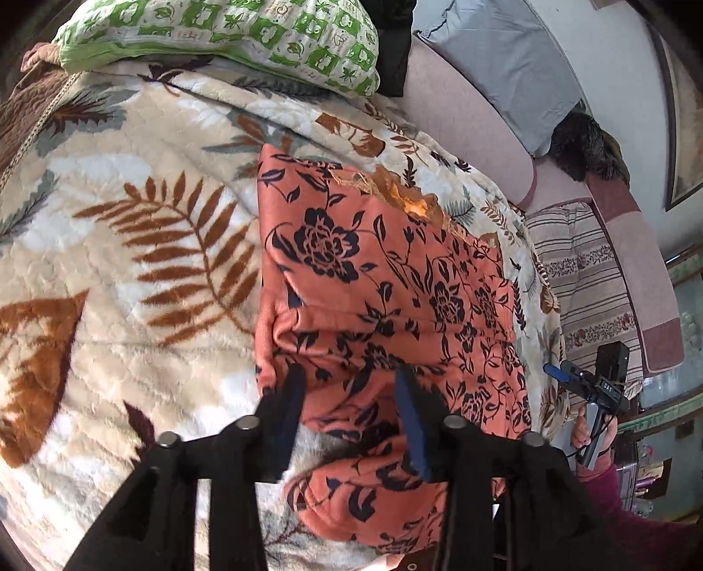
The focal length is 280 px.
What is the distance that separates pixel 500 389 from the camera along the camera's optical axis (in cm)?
34.7

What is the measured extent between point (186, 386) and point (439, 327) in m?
0.25

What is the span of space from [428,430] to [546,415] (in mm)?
643

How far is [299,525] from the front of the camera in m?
0.14

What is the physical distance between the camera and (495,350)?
38.5 cm

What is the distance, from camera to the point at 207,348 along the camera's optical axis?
160 mm

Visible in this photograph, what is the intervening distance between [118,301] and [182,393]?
0.08m

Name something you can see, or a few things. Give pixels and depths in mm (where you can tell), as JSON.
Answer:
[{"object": "pink sheet", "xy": [409, 291], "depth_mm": 278}, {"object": "striped cloth", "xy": [586, 284]}, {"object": "grey pillow", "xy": [505, 60]}]

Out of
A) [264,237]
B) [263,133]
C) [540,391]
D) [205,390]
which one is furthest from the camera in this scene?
[540,391]

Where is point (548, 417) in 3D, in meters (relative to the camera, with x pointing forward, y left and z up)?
(0.472, -0.472, -0.306)

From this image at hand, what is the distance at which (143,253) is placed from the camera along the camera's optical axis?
0.16m

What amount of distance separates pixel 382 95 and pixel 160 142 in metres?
0.44

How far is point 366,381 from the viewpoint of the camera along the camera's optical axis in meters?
0.21

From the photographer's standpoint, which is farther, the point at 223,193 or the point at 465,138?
the point at 465,138

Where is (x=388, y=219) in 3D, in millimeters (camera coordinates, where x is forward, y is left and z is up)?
(296, -41, 73)

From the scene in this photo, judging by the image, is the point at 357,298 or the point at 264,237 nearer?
the point at 264,237

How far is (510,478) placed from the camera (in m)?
0.06

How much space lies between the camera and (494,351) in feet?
1.26
